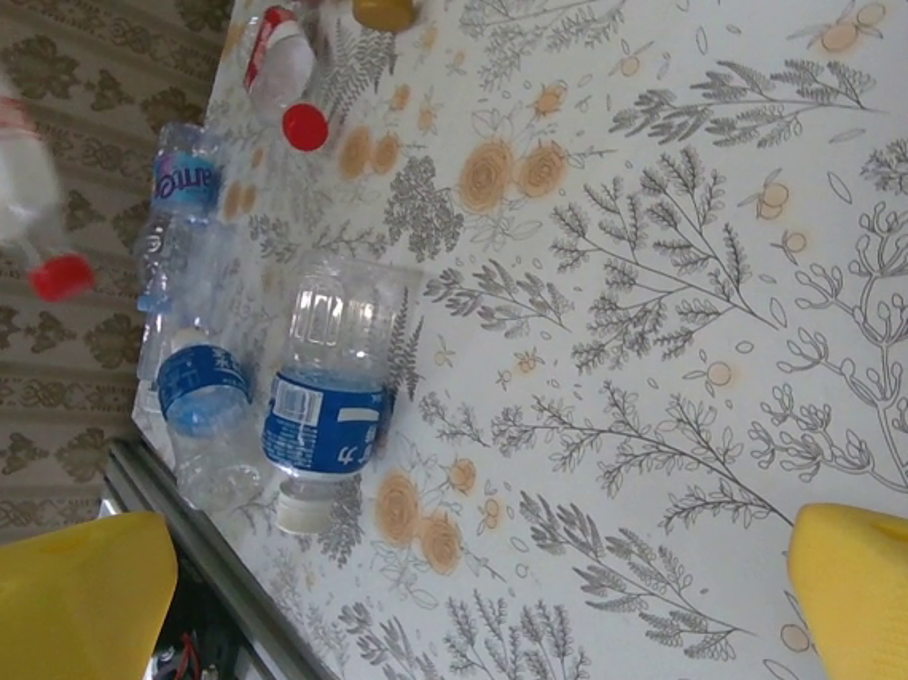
In the camera's view, shifting the gripper which way, left or right, would widen the sideways gap to the red cap at <305, 126>? Right.
When the gripper slides sideways to push the blue-labelled bottle at <330, 398>, which side of the gripper leads, right or left, from the camera's view? Left.
